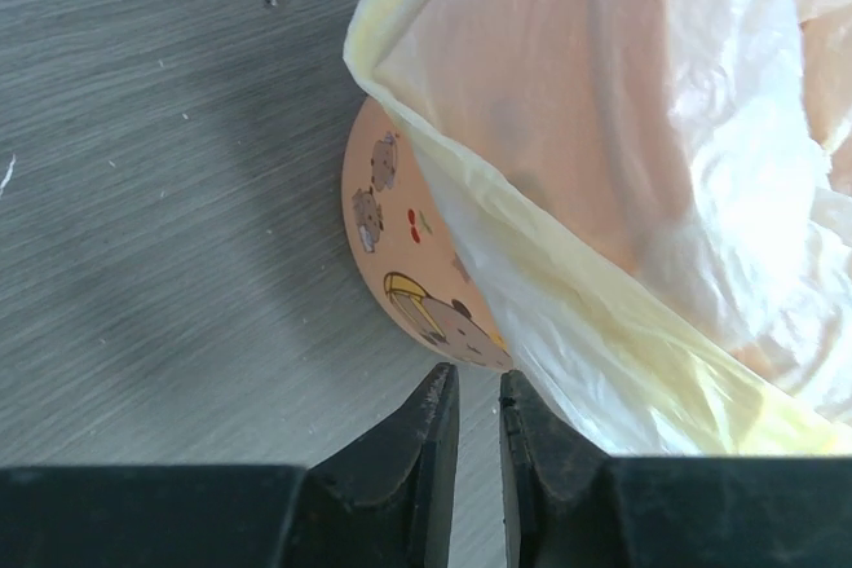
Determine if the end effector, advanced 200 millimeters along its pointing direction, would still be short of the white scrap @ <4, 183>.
no
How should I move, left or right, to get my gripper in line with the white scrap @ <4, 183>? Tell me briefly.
Confirmed: left.
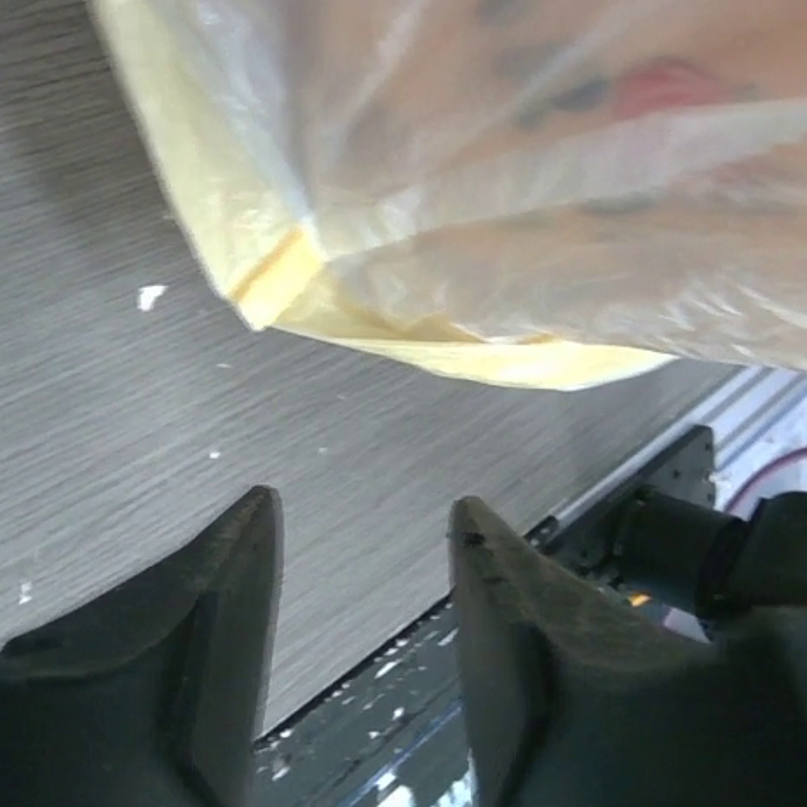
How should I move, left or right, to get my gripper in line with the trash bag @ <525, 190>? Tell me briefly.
Confirmed: right.
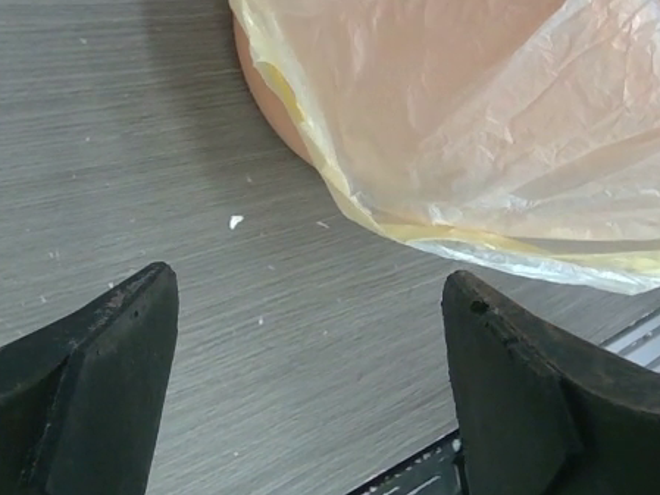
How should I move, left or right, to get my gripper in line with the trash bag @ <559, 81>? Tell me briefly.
Confirmed: right.
